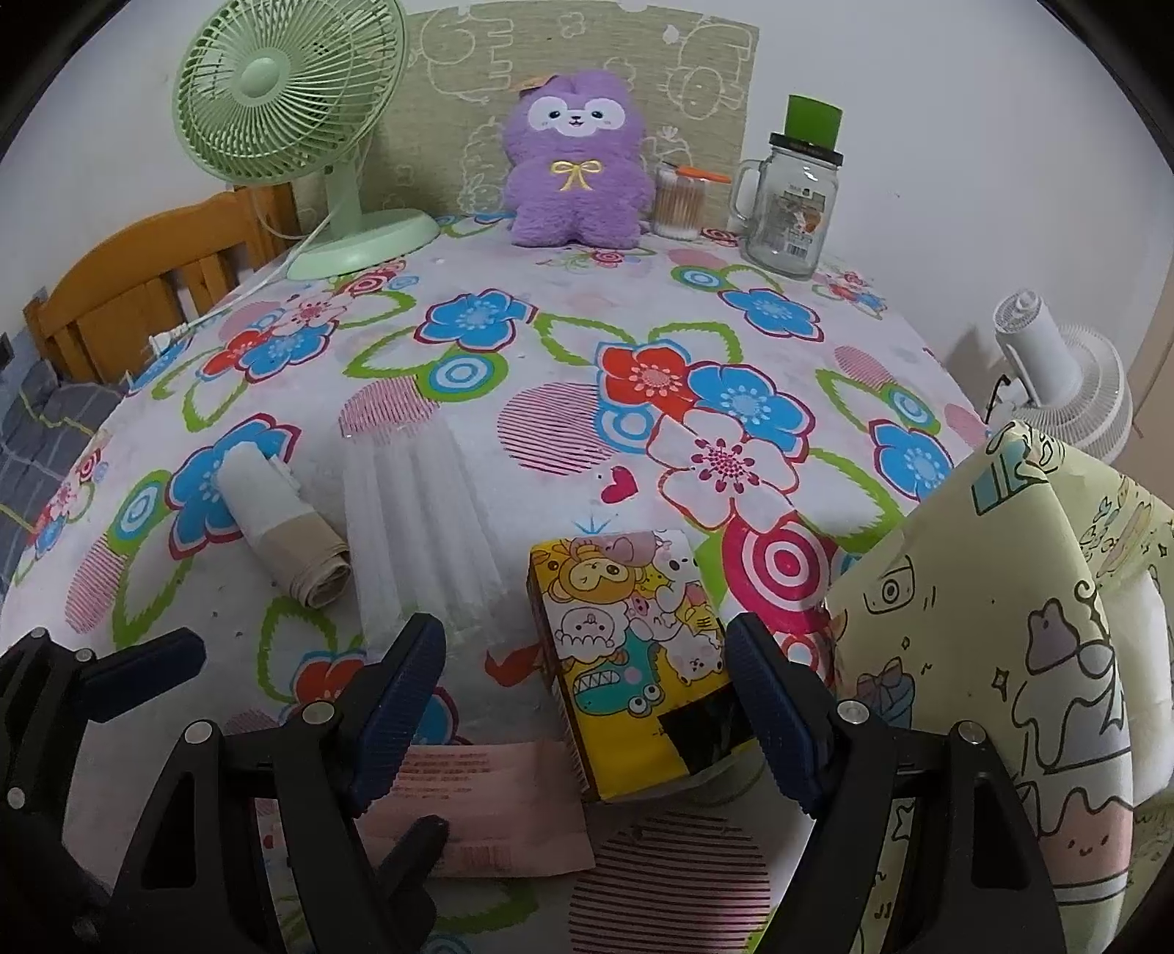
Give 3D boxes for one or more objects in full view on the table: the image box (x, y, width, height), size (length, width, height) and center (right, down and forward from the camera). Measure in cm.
rolled white cloth: [216, 442, 135, 166]; [9.2, 3.1, 1.8]; [-12.3, 1.5, 14.9] cm

